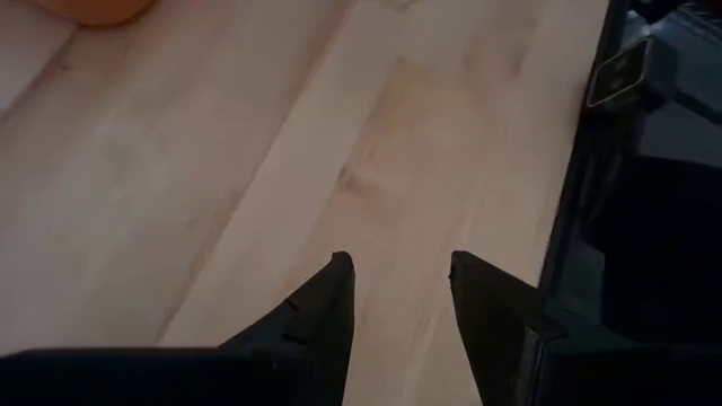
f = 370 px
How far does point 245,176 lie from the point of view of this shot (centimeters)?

approx. 22.7 centimeters

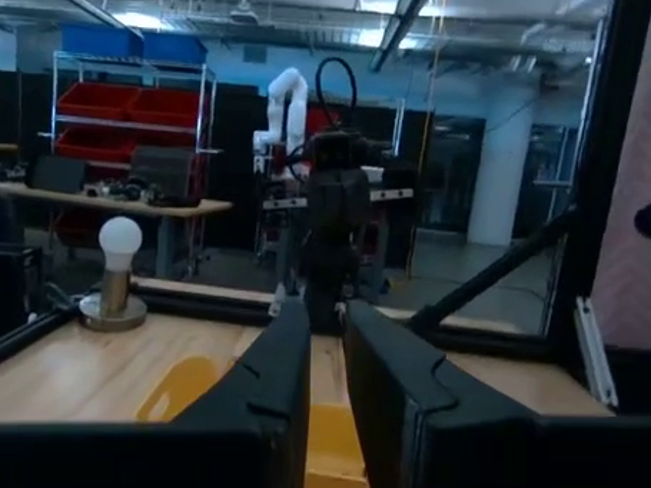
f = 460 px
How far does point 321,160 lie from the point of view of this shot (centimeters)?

approx. 55.5 centimeters

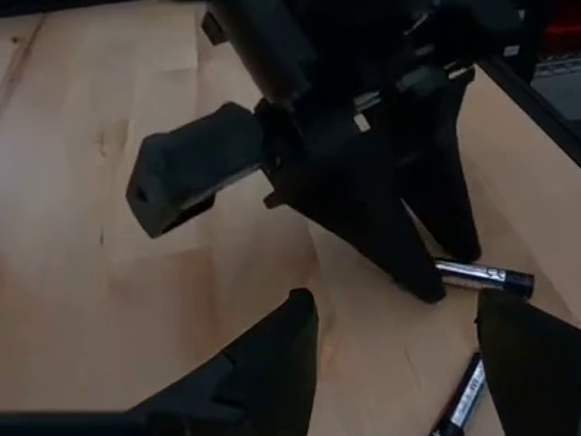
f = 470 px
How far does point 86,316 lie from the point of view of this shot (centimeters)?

approx. 20.6 centimeters

